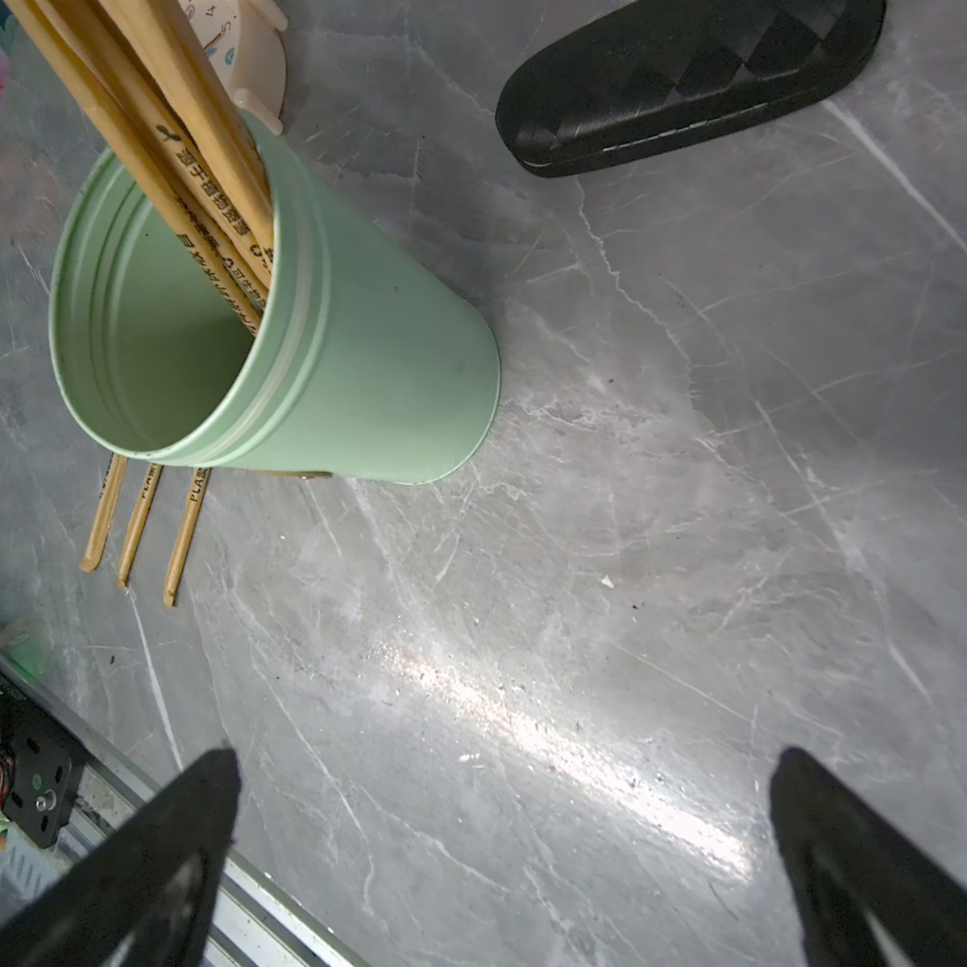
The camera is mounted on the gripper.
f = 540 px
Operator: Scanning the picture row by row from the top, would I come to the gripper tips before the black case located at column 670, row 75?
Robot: No
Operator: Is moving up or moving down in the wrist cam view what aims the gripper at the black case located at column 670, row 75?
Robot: Up
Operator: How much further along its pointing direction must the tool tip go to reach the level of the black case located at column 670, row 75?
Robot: Approximately 8.4 inches
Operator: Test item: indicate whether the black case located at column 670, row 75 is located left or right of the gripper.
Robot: Right
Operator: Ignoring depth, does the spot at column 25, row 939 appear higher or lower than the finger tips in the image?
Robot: Lower
